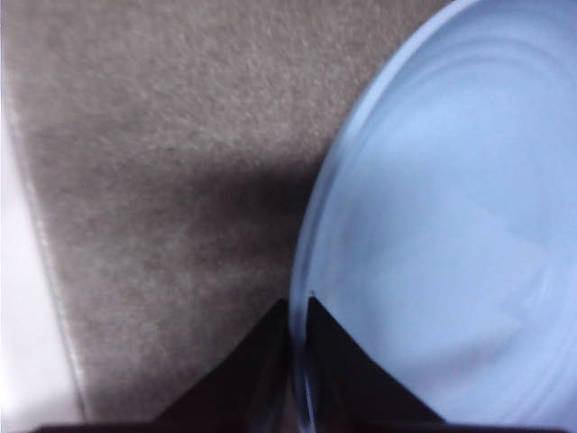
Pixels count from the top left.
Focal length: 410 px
The blue plate @ (451, 226) is further than the spot at pixel (214, 23) by how much? I need it in centimeters.
roughly 3.6 cm
What's the range from the camera to the spot at pixel (332, 86)? I need it in centimeters.
roughly 13.7 cm
Estimate the distance that separates the spot at pixel (126, 199) and the spot at pixel (227, 379). I need it in centimeters.
roughly 6.3 cm
what depth is the spot at pixel (246, 348) at
I need it in centimeters.
roughly 9.1 cm
Has the spot at pixel (227, 379) got more than 10 cm of space between it and the camera? Write 1 for yes and 0 for no.
0
